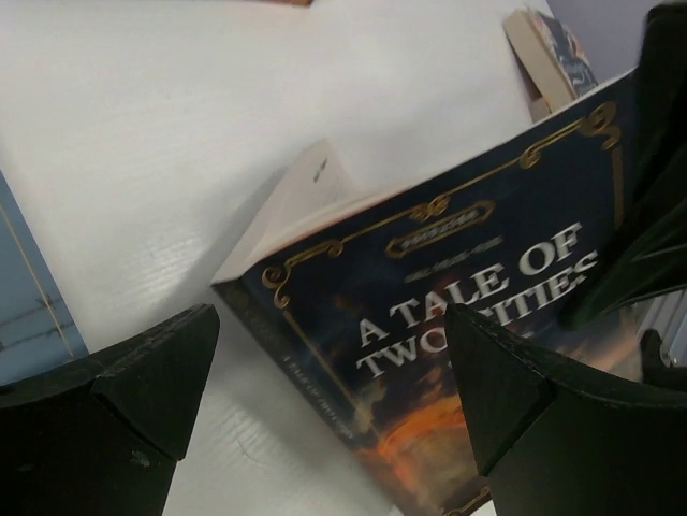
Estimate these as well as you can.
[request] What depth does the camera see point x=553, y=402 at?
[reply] 2.9 in
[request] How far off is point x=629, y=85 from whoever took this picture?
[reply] 5.2 in
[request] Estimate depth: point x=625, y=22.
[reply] 23.1 in
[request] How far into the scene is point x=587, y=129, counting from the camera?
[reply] 5.2 in
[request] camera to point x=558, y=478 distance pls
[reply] 2.9 in
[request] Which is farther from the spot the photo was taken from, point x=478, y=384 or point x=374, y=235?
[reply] point x=374, y=235
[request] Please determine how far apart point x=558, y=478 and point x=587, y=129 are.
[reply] 4.3 in
